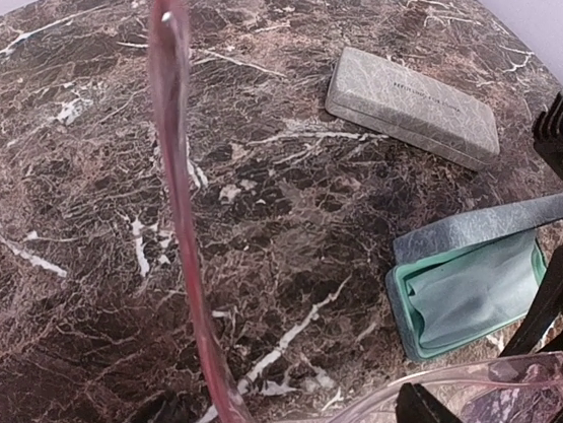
Q: How far is the open case at [467, 292] from point [140, 190]?
A: 9.5 inches
Q: Estimate the real-world distance between point [42, 193] and point [120, 404].
A: 6.1 inches
Q: Estimate how far point [364, 142] lies from point [210, 227] in the physical scene.
A: 5.7 inches
Q: Which is closest to the camera between the open case at [467, 292] and point [120, 404]?
A: point [120, 404]
Q: Does the gap between the lens and point [93, 238] exceed 17 inches?
A: no
Q: Next, the distance between point [41, 225] and point [93, 238].
A: 1.8 inches
